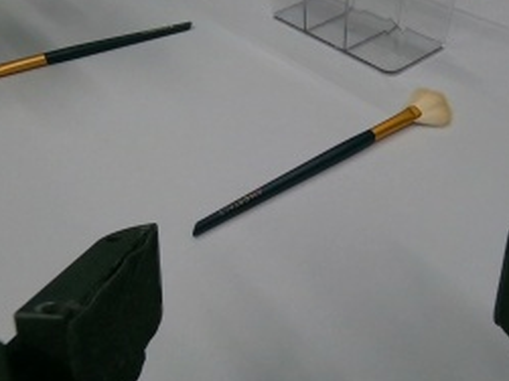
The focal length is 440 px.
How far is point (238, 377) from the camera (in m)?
0.160
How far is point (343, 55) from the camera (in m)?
0.306
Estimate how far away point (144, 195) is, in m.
0.227
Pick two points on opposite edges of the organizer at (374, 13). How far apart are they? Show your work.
Real size ≈ 12.4 cm
Edge pixels: (282, 22), (449, 22)
Size in the image = 449 - 282 = 167 px
